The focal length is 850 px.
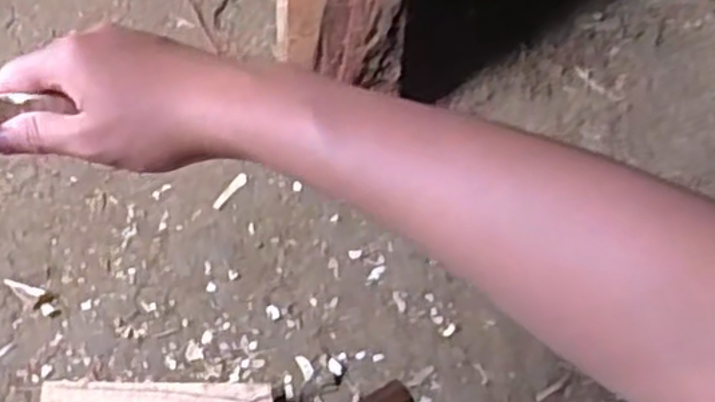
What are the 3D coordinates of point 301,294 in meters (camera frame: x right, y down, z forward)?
(-0.053, 0.088, 0.796)

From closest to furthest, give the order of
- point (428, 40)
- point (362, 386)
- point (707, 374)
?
point (707, 374), point (362, 386), point (428, 40)

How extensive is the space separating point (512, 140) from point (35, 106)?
0.811ft

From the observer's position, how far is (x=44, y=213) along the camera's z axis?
0.82 metres

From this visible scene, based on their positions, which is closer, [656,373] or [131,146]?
[656,373]

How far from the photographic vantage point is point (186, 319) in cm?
77.5

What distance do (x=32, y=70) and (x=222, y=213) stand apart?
0.42 meters

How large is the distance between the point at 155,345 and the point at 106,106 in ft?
1.31

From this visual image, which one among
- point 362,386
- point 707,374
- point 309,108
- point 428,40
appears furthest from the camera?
point 428,40

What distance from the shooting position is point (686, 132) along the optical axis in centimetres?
91.9

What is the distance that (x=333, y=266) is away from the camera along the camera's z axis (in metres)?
0.81

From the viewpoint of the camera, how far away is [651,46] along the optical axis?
973 mm

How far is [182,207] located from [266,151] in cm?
46.7

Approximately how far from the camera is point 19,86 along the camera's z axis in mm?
425

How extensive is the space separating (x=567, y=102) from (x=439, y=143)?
612 millimetres

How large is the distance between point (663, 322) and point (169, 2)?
2.578 ft

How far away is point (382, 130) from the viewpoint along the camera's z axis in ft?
1.18

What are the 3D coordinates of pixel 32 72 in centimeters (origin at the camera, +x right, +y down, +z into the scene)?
(-16.4, -6.5, 42.0)

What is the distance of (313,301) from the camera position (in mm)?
793

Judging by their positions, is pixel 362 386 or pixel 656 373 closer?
pixel 656 373

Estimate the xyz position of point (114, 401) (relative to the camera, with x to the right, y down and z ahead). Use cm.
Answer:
(-20.3, 16.8, 69.4)

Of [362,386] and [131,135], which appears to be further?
[362,386]

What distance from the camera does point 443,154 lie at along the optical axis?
0.35 meters
